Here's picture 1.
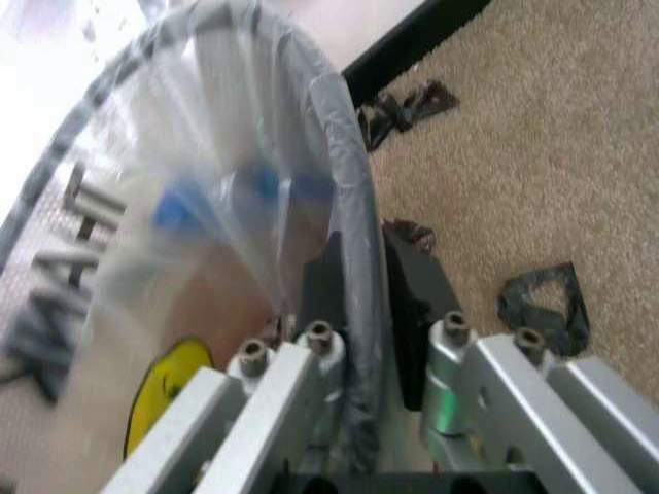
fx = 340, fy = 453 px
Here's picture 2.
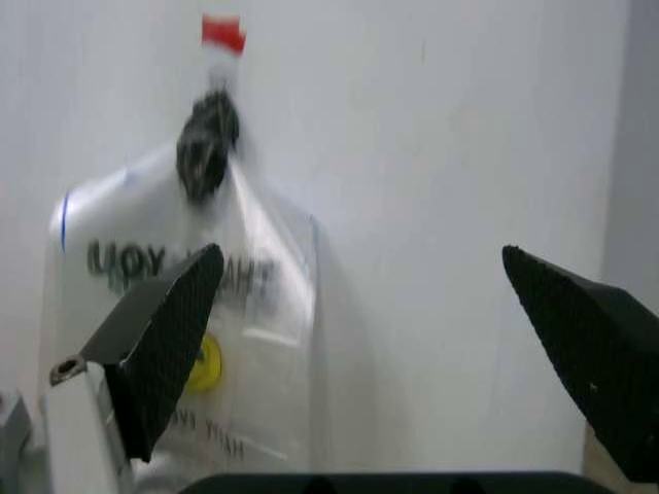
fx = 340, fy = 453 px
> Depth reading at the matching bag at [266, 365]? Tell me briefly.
It's about 36.4 cm away.
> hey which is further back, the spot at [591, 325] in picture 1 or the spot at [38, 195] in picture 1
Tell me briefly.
the spot at [591, 325] in picture 1
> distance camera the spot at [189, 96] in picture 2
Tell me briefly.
Somewhere near 44.2 cm.
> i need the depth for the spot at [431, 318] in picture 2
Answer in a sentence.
The camera is 42.1 cm from the spot at [431, 318] in picture 2.
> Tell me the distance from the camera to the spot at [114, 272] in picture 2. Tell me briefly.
Close to 41.0 cm.
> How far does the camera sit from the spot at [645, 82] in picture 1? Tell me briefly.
28.5 cm or so.
